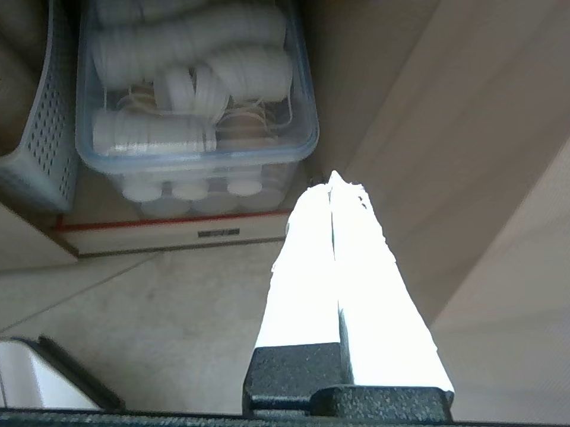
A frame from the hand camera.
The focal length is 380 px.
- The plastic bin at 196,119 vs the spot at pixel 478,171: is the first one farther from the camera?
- yes
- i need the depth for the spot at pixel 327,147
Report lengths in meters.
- 0.568 m
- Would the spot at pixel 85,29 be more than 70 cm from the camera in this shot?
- no
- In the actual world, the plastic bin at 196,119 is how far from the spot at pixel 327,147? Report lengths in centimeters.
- 19.0 cm
